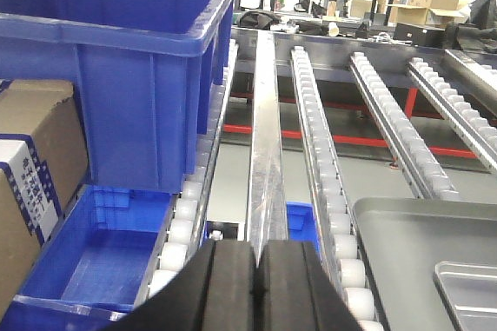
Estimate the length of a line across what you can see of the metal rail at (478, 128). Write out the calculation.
True span ≈ 5.4 cm
Endpoints: (464, 141), (486, 122)
Span in pixels = sqrt((486 - 464)^2 + (141 - 122)^2) = 29 px
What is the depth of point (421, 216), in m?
0.469
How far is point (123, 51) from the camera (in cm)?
36.2
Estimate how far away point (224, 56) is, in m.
0.738
